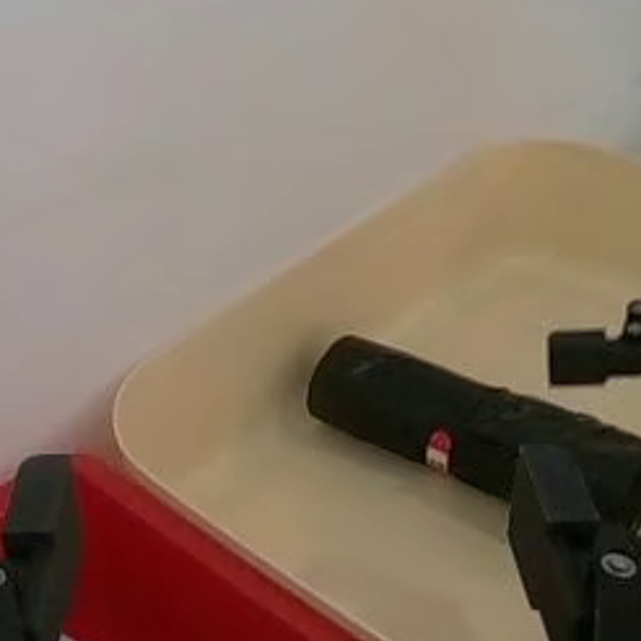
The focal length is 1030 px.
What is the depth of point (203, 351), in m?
0.473
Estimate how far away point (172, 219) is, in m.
0.433
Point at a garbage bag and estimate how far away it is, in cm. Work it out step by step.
Pixel: (481, 439)
Edge pixels: (467, 482), (500, 387)
Apparent size = √((500 - 467)² + (482 - 387)²) = 101 px
True size ≈ 5.0 cm
Depth = focal length × true size / apparent size = 1030 × 5.0 / 101 = 51.0 cm
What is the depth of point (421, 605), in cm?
45.3
